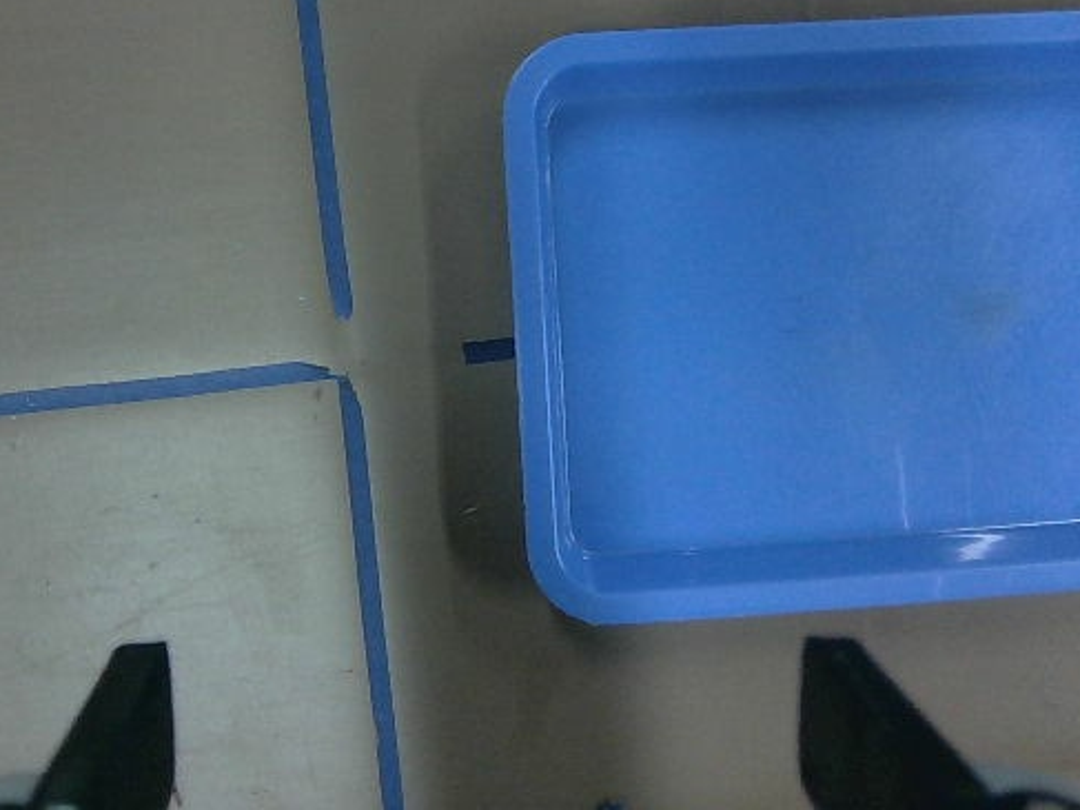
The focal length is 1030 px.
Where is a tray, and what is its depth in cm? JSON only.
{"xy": [812, 245], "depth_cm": 49.3}
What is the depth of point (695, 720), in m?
0.495
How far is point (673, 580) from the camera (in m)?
0.469
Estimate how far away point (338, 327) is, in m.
0.487
